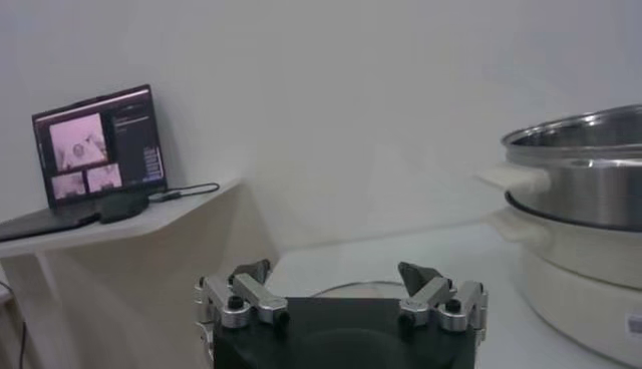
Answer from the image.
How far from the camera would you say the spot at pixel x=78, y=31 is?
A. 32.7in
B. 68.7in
A

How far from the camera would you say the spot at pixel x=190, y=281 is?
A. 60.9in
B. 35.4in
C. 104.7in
B

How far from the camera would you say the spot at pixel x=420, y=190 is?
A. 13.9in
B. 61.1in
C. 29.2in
C

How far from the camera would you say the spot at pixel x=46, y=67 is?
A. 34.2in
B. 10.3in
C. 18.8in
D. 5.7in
A

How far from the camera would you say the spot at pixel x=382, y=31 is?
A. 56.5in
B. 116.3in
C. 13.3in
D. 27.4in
D

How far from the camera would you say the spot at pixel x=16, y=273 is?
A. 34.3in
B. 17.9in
A

